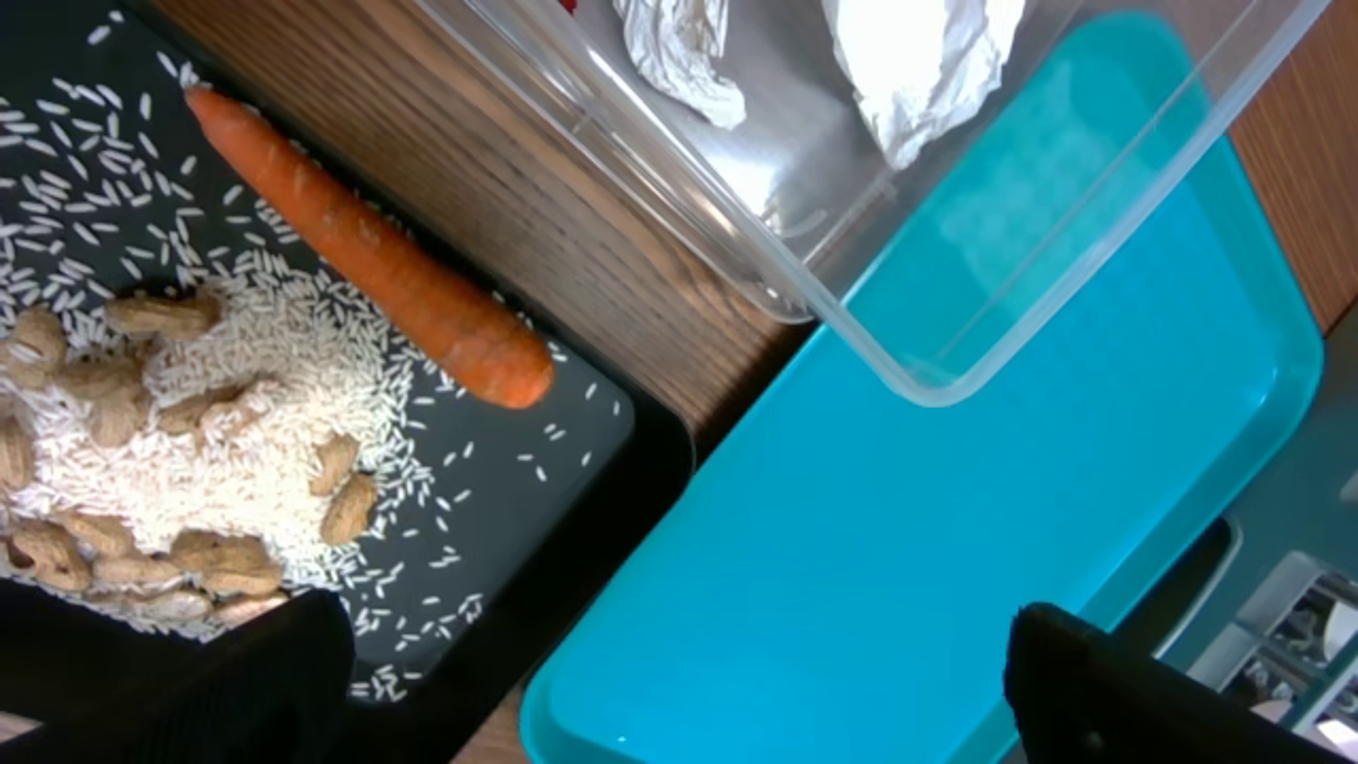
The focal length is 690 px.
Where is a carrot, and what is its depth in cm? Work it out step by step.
Location: (455, 321)
Edge pixels: (339, 272), (384, 221)
Span in pixels = sqrt((384 - 339)^2 + (272 - 221)^2) = 68 px
True span ≈ 2.0 cm
Distance = focal length * true span / span in pixels = 690 * 2.0 / 68 = 20.3 cm
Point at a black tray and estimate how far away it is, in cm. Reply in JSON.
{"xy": [81, 650], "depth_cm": 22.6}
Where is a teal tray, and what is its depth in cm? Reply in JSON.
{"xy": [790, 637], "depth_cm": 34.2}
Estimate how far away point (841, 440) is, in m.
0.310
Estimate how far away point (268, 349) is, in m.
0.216
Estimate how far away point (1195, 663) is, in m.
0.383
